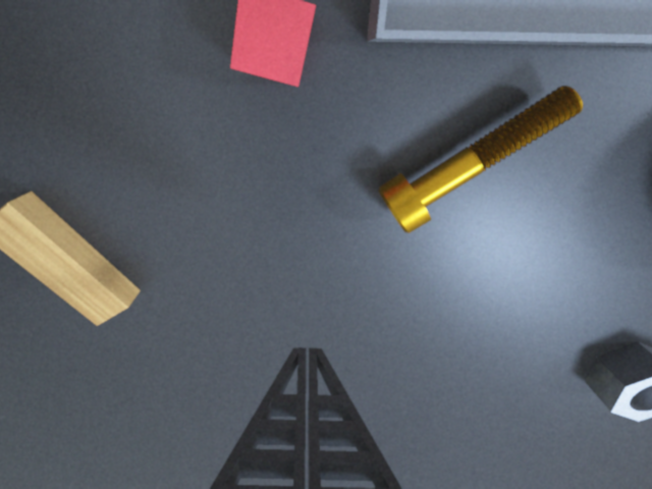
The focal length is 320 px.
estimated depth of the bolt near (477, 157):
12 centimeters
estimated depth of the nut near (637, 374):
19 centimeters
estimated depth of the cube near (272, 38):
10 centimeters
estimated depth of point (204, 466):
25 centimeters
